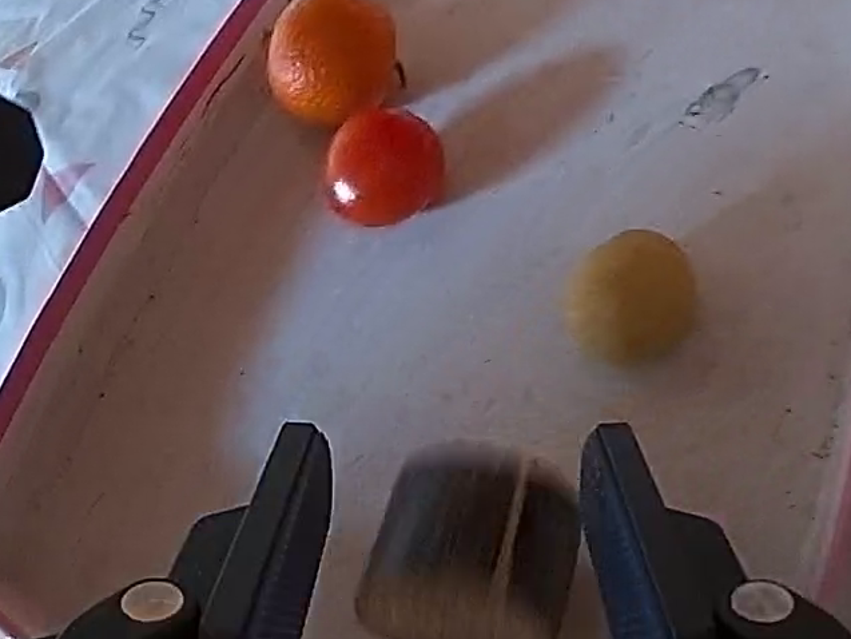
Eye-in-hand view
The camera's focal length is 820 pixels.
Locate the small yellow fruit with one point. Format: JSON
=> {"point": [632, 297]}
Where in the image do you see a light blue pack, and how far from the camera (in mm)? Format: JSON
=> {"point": null, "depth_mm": null}
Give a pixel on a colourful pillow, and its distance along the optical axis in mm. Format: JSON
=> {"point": null, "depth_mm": null}
